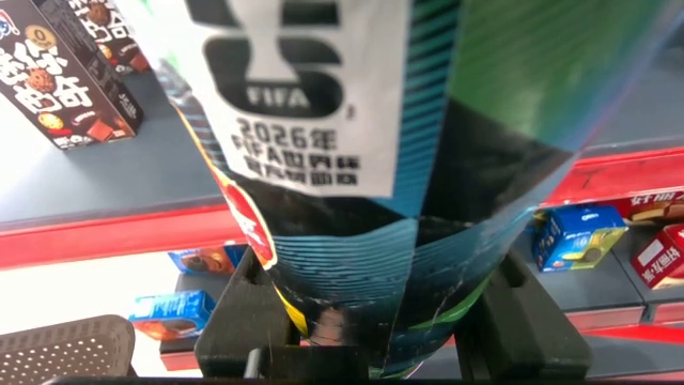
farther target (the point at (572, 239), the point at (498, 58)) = The point at (572, 239)
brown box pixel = (64, 86)
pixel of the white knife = White knife not visible
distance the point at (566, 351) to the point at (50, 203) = 40.9 cm
